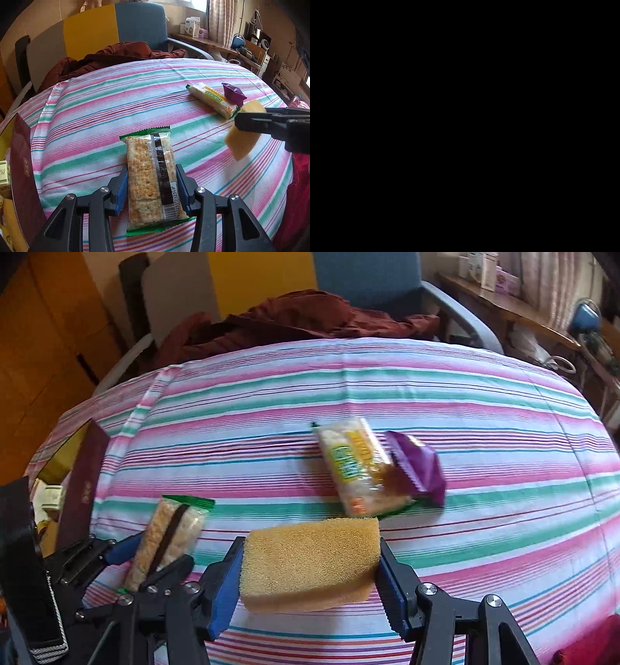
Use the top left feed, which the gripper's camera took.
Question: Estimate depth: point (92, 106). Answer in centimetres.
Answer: 18.9

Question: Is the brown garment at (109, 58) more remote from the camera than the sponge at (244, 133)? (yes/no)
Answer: Yes

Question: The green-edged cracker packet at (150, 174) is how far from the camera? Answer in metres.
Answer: 0.101

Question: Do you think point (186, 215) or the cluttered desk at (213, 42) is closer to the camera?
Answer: point (186, 215)

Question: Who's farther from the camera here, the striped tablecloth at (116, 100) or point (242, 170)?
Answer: striped tablecloth at (116, 100)

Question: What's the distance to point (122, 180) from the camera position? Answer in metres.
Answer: 0.089

